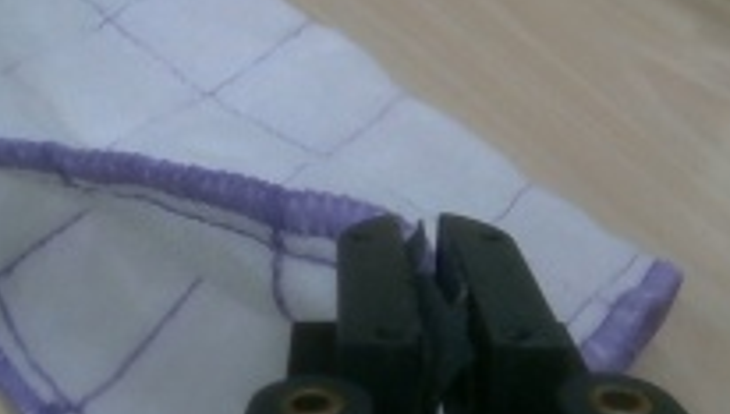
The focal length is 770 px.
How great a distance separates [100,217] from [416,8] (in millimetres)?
130

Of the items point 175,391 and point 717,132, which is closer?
point 175,391

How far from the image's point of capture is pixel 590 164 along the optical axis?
223 mm

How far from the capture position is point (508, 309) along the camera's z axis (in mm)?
82

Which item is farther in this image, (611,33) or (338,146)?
(611,33)

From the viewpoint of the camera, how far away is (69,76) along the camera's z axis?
0.774 feet

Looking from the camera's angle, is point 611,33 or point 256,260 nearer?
point 256,260

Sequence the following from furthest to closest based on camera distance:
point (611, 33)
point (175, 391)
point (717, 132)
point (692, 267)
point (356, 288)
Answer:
point (611, 33)
point (717, 132)
point (692, 267)
point (175, 391)
point (356, 288)

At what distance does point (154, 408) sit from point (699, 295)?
5.44 inches

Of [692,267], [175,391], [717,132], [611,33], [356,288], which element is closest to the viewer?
[356,288]

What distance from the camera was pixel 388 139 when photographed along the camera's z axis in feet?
0.73

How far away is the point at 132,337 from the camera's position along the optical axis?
17.9 centimetres

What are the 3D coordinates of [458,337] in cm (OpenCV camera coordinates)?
(1.0, 1.5, 8.6)

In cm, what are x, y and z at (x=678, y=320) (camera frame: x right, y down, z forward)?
(7.9, 2.9, 19.5)

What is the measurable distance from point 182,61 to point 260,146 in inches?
1.75

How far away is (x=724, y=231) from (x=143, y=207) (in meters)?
0.15

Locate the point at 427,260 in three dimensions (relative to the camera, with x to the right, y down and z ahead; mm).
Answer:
(8, 7, 107)

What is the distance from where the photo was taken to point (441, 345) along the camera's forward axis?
0.284ft

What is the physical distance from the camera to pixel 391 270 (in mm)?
91

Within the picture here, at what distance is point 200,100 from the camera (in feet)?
0.76

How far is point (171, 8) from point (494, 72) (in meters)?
0.11

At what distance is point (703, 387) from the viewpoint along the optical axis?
0.18 m

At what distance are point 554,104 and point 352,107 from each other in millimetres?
62
